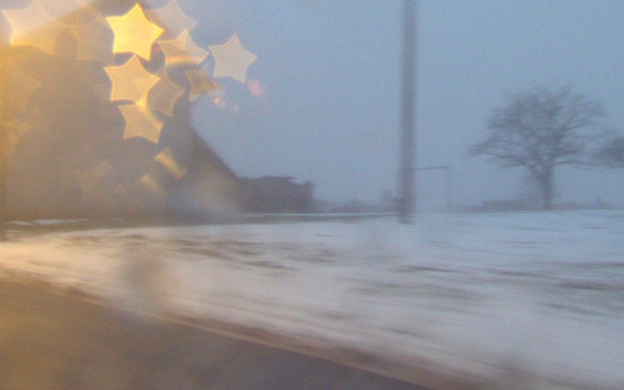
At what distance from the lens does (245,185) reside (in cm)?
4512

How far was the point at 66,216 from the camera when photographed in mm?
29437

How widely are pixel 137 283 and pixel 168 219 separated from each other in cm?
1913

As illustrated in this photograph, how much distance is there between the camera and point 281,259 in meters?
10.5

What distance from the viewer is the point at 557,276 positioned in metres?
7.52

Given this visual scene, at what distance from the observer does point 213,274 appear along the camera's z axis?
33.5ft

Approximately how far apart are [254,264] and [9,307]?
11.3 ft

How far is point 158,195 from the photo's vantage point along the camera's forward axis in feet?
106

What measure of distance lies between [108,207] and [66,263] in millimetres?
18373

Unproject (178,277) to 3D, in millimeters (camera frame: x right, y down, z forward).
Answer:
(-2072, 1268, 10317)

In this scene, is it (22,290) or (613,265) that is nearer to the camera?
(613,265)

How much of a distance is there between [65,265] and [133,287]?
352cm

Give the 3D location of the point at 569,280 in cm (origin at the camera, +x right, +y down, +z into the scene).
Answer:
(317, 103, 722)

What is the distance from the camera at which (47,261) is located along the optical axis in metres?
13.5

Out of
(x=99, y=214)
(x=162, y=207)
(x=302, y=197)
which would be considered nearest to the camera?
(x=99, y=214)

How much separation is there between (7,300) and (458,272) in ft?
22.5

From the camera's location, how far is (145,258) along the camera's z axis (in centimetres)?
1208

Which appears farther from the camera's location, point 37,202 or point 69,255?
point 37,202

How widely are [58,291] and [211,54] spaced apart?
8523 millimetres

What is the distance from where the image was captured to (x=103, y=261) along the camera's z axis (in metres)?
12.5

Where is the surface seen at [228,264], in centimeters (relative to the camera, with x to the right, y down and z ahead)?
(-133, 112, 1064)

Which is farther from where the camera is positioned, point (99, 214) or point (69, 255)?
point (99, 214)

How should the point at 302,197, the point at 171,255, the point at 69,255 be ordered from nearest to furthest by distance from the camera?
the point at 171,255 → the point at 69,255 → the point at 302,197
